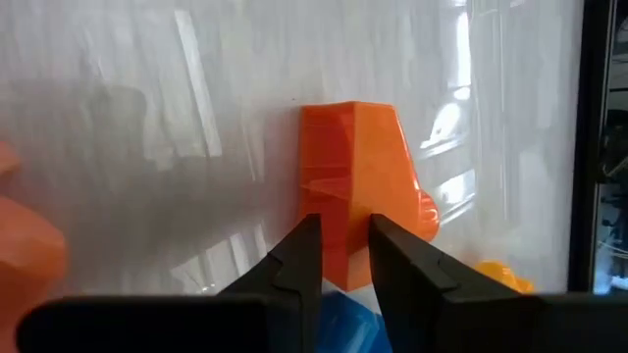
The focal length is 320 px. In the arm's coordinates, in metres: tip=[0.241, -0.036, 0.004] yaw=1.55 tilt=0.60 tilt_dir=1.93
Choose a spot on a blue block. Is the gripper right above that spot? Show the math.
Blue block: pixel (343, 314)
Where the gripper would land: (344, 230)
Offset right in the picture ~ 0.005 m
Offset up in the picture ~ -0.036 m
Picture right, in the arm's axes = (cos(yaw), sin(yaw)) = (cos(1.55), sin(1.55)) = (0.021, 1.000)
Picture up, in the arm's axes = (-sin(yaw), cos(yaw)) = (-1.000, 0.021)
Move = offset right * picture right + offset up * picture up = 0.005 * (0.021, 1.000) + (-0.036) * (-1.000, 0.021) = (0.036, 0.004) m
New position = tip + move = (0.241, -0.036) + (0.036, 0.004) = (0.277, -0.032) m
Distance to move = sqrt(0.036**2 + 0.004**2) = 0.036 m
Lined up (within 0.02 m)? 0.036 >= 0.02, so no
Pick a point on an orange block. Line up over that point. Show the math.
Orange block: pixel (358, 167)
Where the gripper would land: (344, 230)
Offset right in the picture ~ 0.005 m
Offset up in the picture ~ 0.022 m
Picture right, in the arm's axes = (cos(yaw), sin(yaw)) = (cos(1.55), sin(1.55)) = (0.021, 1.000)
Picture up, in the arm's axes = (-sin(yaw), cos(yaw)) = (-1.000, 0.021)
Move = offset right * picture right + offset up * picture up = 0.005 * (0.021, 1.000) + 0.022 * (-1.000, 0.021) = (-0.022, 0.005) m
New position = tip + move = (0.241, -0.036) + (-0.022, 0.005) = (0.219, -0.031) m
Distance to move = sqrt((-0.022)**2 + 0.005**2) = 0.023 m
Lined up before moving (within 0.02 m)? 0.023 >= 0.02, so no
